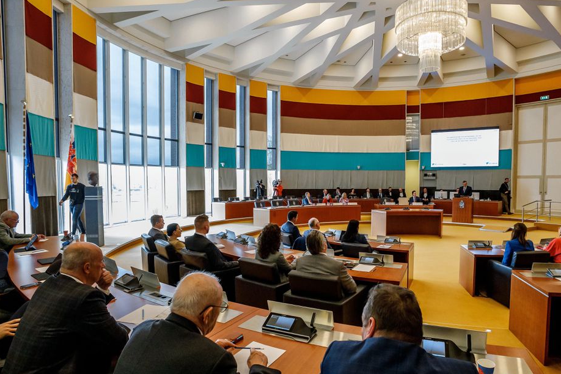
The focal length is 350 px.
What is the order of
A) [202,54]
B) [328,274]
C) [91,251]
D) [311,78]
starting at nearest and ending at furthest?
[91,251] → [328,274] → [202,54] → [311,78]

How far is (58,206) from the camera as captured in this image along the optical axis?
763 centimetres

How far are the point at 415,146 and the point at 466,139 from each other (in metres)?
2.07

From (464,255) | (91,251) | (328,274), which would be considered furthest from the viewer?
(464,255)

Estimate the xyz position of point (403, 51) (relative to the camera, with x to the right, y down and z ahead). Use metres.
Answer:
(2.54, -2.81, 7.44)

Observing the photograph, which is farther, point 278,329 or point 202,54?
point 202,54

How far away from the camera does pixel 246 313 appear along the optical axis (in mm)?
2340

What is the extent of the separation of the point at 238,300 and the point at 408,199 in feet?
41.8

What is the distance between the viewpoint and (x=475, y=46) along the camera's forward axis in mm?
12125

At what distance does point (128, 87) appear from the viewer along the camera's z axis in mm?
10290

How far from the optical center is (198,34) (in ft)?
35.2

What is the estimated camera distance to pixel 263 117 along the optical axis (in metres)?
14.9

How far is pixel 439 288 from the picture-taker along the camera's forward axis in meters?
5.29

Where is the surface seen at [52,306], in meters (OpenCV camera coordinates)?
(-1.11, 0.58, 1.59)

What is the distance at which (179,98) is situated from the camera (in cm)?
1207

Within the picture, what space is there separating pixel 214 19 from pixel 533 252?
10044mm

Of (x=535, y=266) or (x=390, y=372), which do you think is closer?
(x=390, y=372)

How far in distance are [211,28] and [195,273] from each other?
35.2 feet

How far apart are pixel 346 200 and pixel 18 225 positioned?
10.4 meters

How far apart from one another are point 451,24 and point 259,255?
18.1ft

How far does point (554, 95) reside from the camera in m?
13.7

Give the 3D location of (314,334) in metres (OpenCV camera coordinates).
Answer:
(0.20, 0.87, 2.01)

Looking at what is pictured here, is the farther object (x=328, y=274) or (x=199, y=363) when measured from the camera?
(x=328, y=274)
